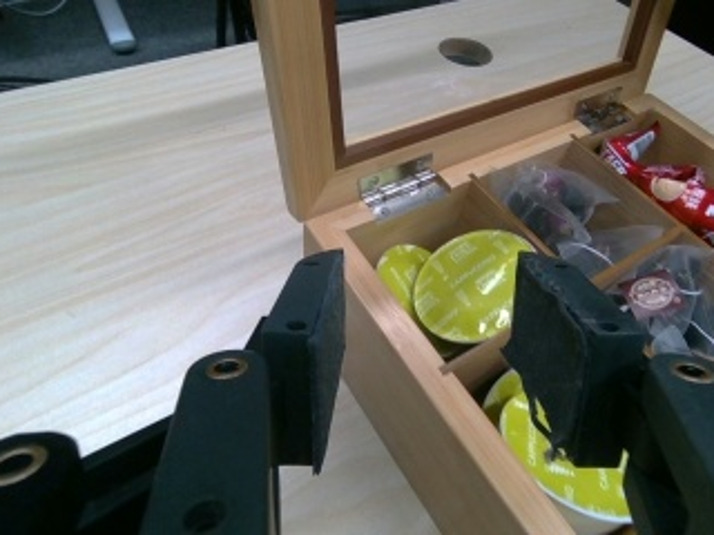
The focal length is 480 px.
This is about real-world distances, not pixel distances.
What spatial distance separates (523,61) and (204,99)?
0.926 ft

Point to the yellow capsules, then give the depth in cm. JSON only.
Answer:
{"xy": [469, 286], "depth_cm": 19.1}

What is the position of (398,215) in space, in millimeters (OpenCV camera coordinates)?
(18, -22, 203)

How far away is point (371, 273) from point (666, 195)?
145 millimetres

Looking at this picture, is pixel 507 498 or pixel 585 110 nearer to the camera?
pixel 507 498

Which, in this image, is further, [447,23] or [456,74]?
[447,23]

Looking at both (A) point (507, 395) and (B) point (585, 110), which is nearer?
(A) point (507, 395)

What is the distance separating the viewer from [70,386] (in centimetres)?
22.3

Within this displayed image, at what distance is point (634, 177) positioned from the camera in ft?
0.737

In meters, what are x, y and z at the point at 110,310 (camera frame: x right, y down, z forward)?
(-0.122, 0.022, 0.248)

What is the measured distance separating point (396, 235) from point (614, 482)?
123mm

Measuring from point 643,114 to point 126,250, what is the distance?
30.0cm

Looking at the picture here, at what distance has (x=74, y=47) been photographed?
1.509 metres

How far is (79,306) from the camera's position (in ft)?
0.816

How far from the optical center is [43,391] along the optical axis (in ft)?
0.728

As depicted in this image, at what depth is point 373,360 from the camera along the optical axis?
185 mm

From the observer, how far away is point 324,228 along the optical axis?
0.191 metres

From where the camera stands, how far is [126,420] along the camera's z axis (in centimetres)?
21.6
